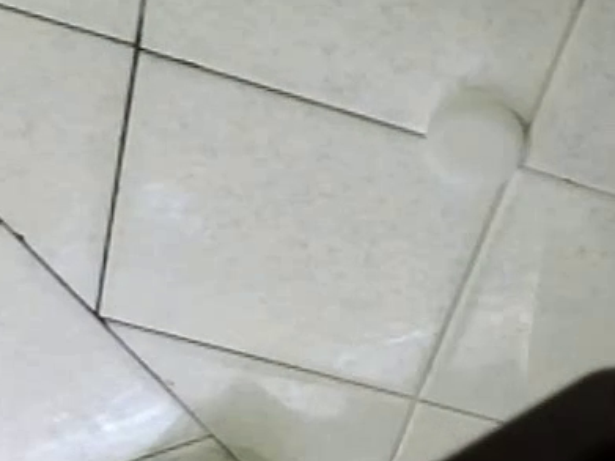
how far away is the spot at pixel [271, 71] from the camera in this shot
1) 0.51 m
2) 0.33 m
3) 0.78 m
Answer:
2)
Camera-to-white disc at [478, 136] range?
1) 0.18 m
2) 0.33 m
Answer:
2)
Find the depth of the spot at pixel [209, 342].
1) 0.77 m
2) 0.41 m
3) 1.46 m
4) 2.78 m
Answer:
2)
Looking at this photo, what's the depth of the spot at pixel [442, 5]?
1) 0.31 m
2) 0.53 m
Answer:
1)
